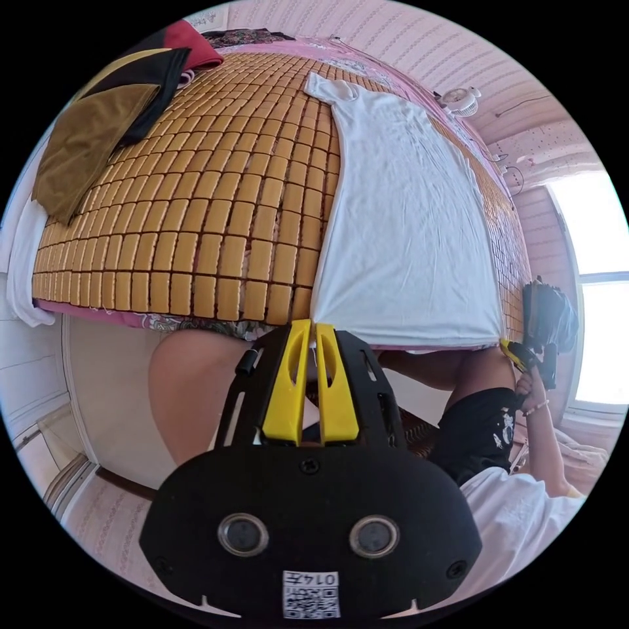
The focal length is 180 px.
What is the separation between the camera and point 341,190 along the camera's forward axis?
0.188 metres

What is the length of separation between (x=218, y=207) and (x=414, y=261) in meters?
0.247

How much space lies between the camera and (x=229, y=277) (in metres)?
0.155

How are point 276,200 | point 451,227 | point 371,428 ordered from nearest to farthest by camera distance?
point 371,428, point 276,200, point 451,227

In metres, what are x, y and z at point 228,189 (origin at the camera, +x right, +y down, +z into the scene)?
(-0.090, -0.136, 0.149)

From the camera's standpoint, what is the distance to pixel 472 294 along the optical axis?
0.281 m

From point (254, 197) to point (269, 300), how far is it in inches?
4.29

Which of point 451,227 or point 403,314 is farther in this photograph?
point 451,227

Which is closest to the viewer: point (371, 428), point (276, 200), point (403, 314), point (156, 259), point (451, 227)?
point (371, 428)

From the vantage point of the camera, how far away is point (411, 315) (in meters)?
0.224

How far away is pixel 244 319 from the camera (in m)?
0.165

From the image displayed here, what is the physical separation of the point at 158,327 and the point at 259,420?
181 mm

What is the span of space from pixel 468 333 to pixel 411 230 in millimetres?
218

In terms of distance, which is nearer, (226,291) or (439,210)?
(226,291)

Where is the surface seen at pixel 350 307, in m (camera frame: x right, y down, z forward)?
(0.037, -0.015, 0.194)

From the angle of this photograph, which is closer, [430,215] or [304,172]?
[304,172]

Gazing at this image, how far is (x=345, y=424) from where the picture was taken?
0.206 ft

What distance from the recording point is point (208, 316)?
154mm

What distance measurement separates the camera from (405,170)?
23.3 cm

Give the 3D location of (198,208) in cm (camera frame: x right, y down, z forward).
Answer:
(-11.8, -11.2, 14.0)

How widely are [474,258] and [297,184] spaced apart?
377 mm

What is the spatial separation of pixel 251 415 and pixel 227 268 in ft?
0.440

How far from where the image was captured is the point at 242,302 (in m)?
0.165
